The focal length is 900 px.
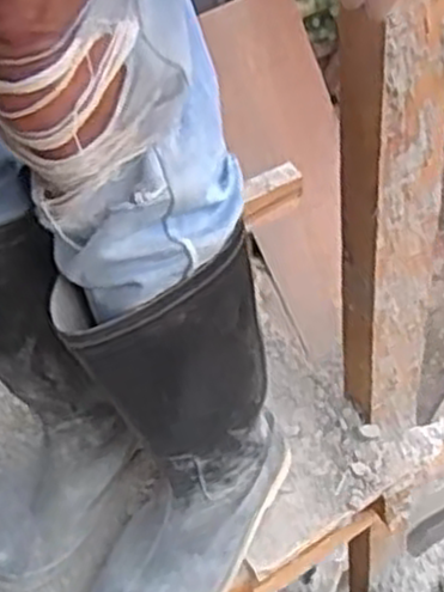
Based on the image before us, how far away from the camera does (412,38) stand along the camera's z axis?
0.60 metres

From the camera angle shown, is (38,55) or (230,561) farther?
(230,561)

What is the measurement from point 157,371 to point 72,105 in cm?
20.1

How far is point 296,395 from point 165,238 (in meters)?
0.41

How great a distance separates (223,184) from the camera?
1.949 feet

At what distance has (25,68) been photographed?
1.602 feet

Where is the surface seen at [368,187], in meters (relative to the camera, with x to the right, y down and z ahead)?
(0.112, -0.081, 0.693)

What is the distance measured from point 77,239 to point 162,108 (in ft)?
0.33

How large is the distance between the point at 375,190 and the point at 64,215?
0.25 m

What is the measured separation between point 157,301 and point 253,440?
0.23m

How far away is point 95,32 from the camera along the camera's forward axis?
495mm

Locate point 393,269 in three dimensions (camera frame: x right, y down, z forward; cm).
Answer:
(14.4, -2.1, 75.2)

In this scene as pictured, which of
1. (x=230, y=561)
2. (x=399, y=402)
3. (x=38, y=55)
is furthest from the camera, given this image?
(x=399, y=402)

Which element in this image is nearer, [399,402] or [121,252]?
[121,252]

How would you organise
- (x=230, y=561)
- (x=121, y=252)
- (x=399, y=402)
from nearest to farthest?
1. (x=121, y=252)
2. (x=230, y=561)
3. (x=399, y=402)

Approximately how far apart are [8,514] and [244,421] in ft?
0.91

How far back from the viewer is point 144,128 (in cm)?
52.0

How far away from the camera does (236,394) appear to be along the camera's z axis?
688 millimetres

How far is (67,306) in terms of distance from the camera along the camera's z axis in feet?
1.97

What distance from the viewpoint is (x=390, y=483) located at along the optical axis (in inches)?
33.64

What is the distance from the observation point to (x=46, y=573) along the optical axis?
2.657ft

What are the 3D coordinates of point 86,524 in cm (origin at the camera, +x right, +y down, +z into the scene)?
(-12.4, 21.1, 82.3)
